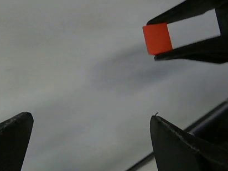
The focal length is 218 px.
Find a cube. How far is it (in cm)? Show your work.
Location: (157, 38)
Edge pixels: (154, 24), (160, 52)
Apparent size = sqrt((160 - 154)^2 + (52 - 24)^2) = 29 px
Real size ≈ 2.8 cm
Distance = focal length * real size / apparent size = 218 * 2.8 / 29 = 21.0 cm
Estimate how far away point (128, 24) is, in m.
0.457
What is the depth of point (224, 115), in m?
0.567
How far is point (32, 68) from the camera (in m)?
0.345
